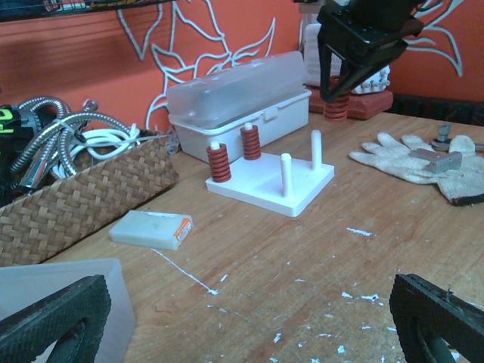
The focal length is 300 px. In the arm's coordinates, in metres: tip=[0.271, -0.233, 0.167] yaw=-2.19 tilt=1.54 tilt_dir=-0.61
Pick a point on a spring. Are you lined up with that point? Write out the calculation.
Spring: pixel (336, 106)
Where the gripper would land if it went straight down: below the image
Error right in the image ≈ 0.106 m
Error up in the image ≈ 0.310 m
Image right, in the arm's axes = (cos(yaw), sin(yaw)) = (cos(-2.19), sin(-2.19)) = (-0.580, -0.814)
Image up, in the arm's axes = (-sin(yaw), cos(yaw)) = (0.814, -0.580)
Move = error right × image right + error up × image up = 0.106 × (-0.580, -0.814) + 0.310 × (0.814, -0.580) = (0.191, -0.266) m
Target = tip + move = (0.271, -0.233) + (0.191, -0.266) = (0.462, -0.499) m
Length of the move = √(0.191² + (-0.266)²) = 0.327 m
Lined up (within 0.02 m)? 0.327 ≥ 0.02, so no
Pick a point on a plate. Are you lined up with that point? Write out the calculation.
Plate: pixel (265, 185)
Where the gripper would land if it went straight down: below the image
Error right in the image ≈ 0.002 m
Error up in the image ≈ 0.304 m
Image right, in the arm's axes = (cos(yaw), sin(yaw)) = (cos(-2.19), sin(-2.19)) = (-0.580, -0.814)
Image up, in the arm's axes = (-sin(yaw), cos(yaw)) = (0.814, -0.580)
Move = error right × image right + error up × image up = 0.002 × (-0.580, -0.814) + 0.304 × (0.814, -0.580) = (0.246, -0.178) m
Target = tip + move = (0.271, -0.233) + (0.246, -0.178) = (0.517, -0.411) m
Length of the move = √(0.246² + (-0.178)²) = 0.304 m
Lined up (within 0.02 m)? 0.304 ≥ 0.02, so no
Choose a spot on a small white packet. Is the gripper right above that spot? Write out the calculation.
Small white packet: pixel (152, 229)
Where the gripper would land if it went straight down: below the image
Error right in the image ≈ -0.141 m
Error up in the image ≈ 0.226 m
Image right, in the arm's axes = (cos(yaw), sin(yaw)) = (cos(-2.19), sin(-2.19)) = (-0.580, -0.814)
Image up, in the arm's axes = (-sin(yaw), cos(yaw)) = (0.814, -0.580)
Move = error right × image right + error up × image up = -0.141 × (-0.580, -0.814) + 0.226 × (0.814, -0.580) = (0.266, -0.016) m
Target = tip + move = (0.271, -0.233) + (0.266, -0.016) = (0.537, -0.249) m
Length of the move = √(0.266² + (-0.016)²) = 0.266 m
Lined up (within 0.02 m)? 0.266 ≥ 0.02, so no
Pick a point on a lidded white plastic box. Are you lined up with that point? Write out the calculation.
Lidded white plastic box: pixel (242, 99)
Where the gripper would land if it went straight down: below the image
Error right in the image ≈ -0.020 m
Error up in the image ≈ 0.448 m
Image right, in the arm's axes = (cos(yaw), sin(yaw)) = (cos(-2.19), sin(-2.19)) = (-0.580, -0.814)
Image up, in the arm's axes = (-sin(yaw), cos(yaw)) = (0.814, -0.580)
Move = error right × image right + error up × image up = -0.020 × (-0.580, -0.814) + 0.448 × (0.814, -0.580) = (0.376, -0.244) m
Target = tip + move = (0.271, -0.233) + (0.376, -0.244) = (0.647, -0.477) m
Length of the move = √(0.376² + (-0.244)²) = 0.448 m
Lined up (within 0.02 m)? 0.448 ≥ 0.02, so no
